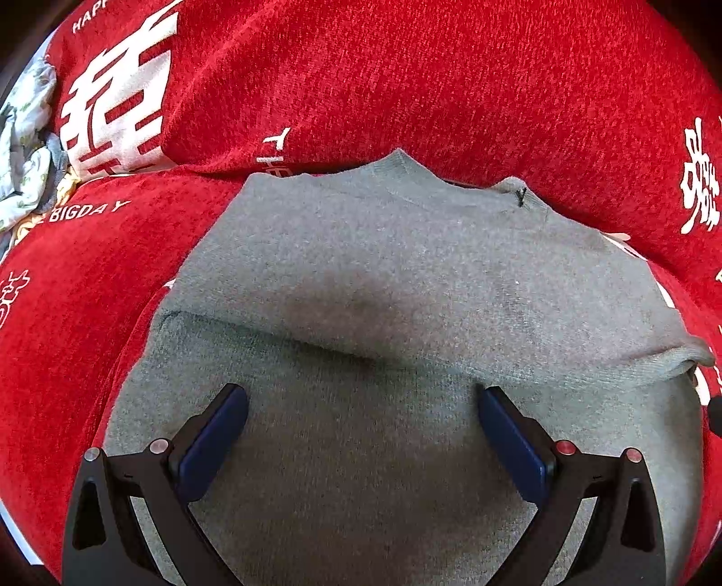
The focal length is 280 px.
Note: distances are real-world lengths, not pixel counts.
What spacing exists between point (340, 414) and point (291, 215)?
132 millimetres

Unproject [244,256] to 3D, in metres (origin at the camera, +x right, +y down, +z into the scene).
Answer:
(-0.063, -0.027, 0.138)

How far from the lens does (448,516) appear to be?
7.3 cm

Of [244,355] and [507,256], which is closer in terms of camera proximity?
[244,355]

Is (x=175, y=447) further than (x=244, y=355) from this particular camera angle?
No

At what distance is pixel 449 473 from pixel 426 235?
13.4 centimetres

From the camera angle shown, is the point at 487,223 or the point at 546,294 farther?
the point at 487,223

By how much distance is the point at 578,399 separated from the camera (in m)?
0.097

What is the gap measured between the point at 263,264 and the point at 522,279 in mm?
142

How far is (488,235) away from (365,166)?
135mm

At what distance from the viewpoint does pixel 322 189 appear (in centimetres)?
21.0

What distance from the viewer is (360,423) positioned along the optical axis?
95 millimetres

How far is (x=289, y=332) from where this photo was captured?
0.359 ft

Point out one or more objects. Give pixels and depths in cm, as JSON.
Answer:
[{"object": "grey knitted sweater", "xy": [406, 280], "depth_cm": 13.5}, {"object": "red printed sofa cover", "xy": [406, 77], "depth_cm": 17.0}]

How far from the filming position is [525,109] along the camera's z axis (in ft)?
0.541

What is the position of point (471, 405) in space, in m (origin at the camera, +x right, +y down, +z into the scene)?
(0.043, 0.039, 0.099)

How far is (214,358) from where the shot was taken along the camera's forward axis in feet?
0.353

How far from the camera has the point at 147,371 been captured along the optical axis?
10.0 cm
